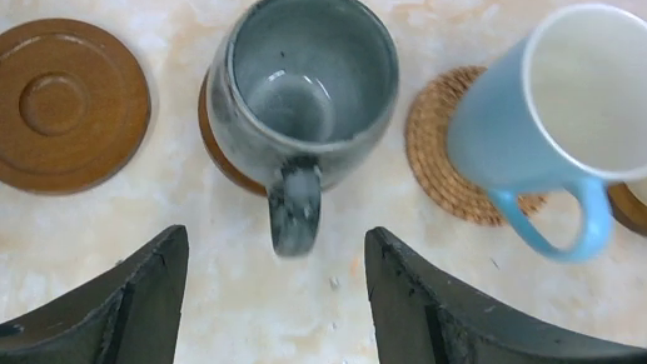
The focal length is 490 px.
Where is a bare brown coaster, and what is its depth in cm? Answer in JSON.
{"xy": [631, 210], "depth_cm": 31.3}
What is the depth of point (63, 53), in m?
0.30
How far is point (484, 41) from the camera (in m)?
0.34
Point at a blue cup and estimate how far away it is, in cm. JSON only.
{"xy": [566, 114], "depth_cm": 26.9}
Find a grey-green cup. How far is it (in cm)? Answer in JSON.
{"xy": [302, 88], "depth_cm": 29.7}
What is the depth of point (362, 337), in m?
0.29
